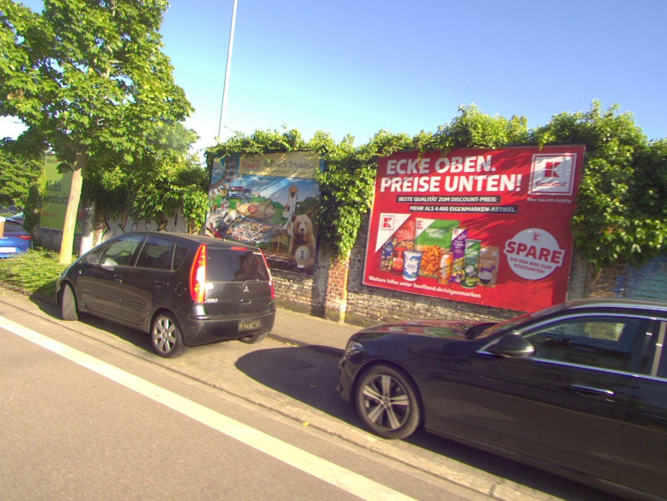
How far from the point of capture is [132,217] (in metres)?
12.6

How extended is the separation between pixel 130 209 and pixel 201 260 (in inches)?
336

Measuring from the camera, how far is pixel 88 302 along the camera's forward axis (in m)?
6.31

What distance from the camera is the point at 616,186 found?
5.74 meters

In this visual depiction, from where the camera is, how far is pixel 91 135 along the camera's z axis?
8.86m

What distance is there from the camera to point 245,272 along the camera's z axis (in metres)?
5.79

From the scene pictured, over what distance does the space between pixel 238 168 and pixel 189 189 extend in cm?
165

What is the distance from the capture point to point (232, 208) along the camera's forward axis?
1027cm

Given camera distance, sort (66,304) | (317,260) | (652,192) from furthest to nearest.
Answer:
1. (317,260)
2. (66,304)
3. (652,192)

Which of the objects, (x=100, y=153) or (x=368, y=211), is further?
(x=100, y=153)

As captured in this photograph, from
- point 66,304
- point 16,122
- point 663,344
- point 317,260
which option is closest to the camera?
point 663,344

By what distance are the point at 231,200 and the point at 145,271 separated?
482 cm

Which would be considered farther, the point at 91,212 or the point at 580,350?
the point at 91,212

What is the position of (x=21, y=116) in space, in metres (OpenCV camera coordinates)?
(-6.06, -2.49, 8.39)

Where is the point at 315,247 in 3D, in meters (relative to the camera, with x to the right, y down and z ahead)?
(-0.37, -0.06, 8.77)

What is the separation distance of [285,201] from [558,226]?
555 cm

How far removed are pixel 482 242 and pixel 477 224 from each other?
12.8 inches

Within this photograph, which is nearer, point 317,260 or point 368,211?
point 368,211

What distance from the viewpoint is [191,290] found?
5.12 meters

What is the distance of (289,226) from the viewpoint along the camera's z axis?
9217 millimetres

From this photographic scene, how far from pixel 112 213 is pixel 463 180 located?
1081 centimetres

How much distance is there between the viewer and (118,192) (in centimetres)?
1277

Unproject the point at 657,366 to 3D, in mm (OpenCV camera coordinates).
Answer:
(2127, 734, 2584)
